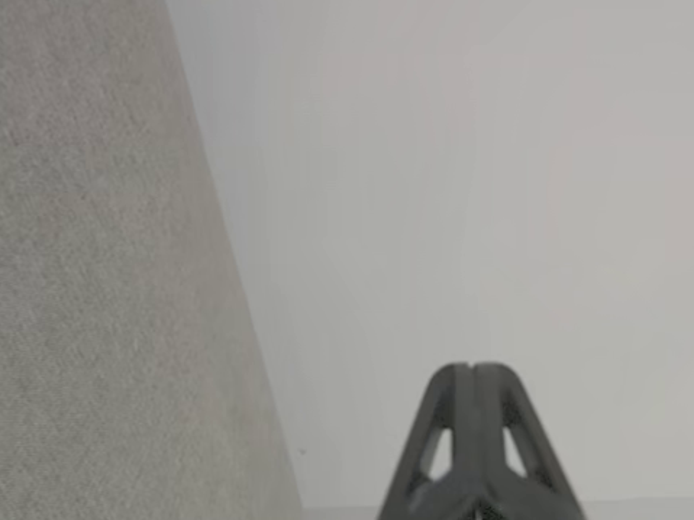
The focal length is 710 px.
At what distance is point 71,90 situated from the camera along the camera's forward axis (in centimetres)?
27.5

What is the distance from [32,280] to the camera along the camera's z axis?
244mm

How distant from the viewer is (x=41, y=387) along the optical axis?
0.804 ft

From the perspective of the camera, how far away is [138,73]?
1.096ft

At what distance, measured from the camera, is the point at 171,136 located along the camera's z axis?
36.7 centimetres

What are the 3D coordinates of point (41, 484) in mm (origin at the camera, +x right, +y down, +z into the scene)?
(-96, 71, 243)

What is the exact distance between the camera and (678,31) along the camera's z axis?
0.445 meters

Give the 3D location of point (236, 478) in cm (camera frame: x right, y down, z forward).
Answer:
(-6.3, 12.6, 42.7)

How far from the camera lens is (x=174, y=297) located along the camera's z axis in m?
0.350

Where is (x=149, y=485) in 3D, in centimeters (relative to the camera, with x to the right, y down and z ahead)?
(-8.1, 9.4, 31.1)

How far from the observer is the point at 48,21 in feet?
0.868

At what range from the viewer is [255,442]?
489 millimetres
